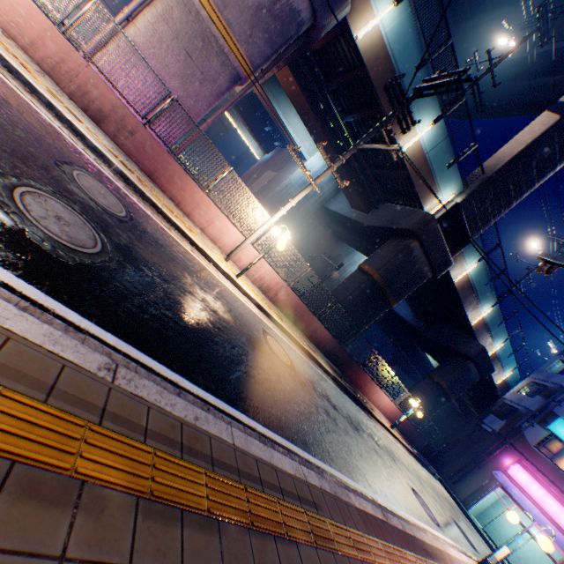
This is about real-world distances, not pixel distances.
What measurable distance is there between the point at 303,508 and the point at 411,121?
11852mm

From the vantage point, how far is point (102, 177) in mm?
6027

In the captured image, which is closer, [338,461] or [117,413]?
[117,413]

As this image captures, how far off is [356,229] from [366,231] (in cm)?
158

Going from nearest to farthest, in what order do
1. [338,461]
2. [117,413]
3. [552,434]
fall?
[117,413]
[338,461]
[552,434]

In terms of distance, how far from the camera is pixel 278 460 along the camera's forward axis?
3.33 metres

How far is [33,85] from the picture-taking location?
5.86 meters

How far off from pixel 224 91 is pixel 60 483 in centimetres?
1157

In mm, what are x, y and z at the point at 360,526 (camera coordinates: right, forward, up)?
(1100, 3932, -3409)

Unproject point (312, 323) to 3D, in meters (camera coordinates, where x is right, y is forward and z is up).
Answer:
(1.46, 13.57, -2.01)

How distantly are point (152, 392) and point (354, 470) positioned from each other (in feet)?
18.6

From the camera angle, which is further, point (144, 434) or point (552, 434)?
point (552, 434)

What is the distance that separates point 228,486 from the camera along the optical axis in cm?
236

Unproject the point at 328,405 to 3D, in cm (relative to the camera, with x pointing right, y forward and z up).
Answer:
(139, 848, -372)

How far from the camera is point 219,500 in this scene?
216cm

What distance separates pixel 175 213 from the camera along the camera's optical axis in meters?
8.68

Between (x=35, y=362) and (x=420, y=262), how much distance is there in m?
17.4

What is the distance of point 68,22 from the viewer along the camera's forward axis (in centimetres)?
1802

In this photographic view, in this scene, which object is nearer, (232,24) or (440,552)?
(440,552)

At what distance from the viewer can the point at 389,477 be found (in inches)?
334

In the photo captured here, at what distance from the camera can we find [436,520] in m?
9.88

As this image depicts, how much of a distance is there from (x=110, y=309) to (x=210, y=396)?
155 centimetres

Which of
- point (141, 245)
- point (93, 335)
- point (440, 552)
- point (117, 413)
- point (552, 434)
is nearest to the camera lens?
point (117, 413)
